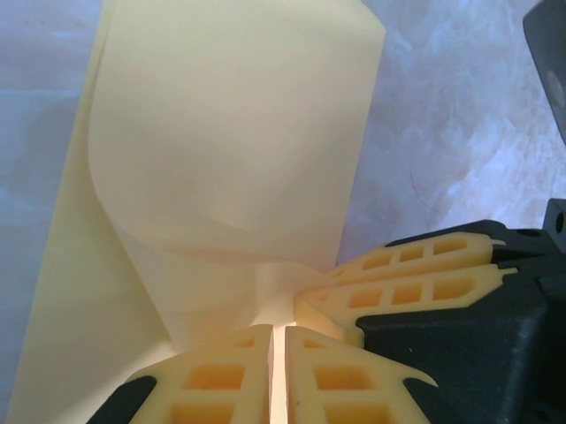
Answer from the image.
What's the as-the-crow-flies distance from point x=76, y=389 to point x=230, y=355?
Options: 1 inch | 2 inches
2 inches

What's the as-the-crow-flies distance from point x=77, y=408 to point x=284, y=24?
Options: 5 inches | 10 inches
5 inches

What's the as-the-crow-flies distance from point x=325, y=212 to point x=209, y=312?
Options: 1 inch | 2 inches
2 inches

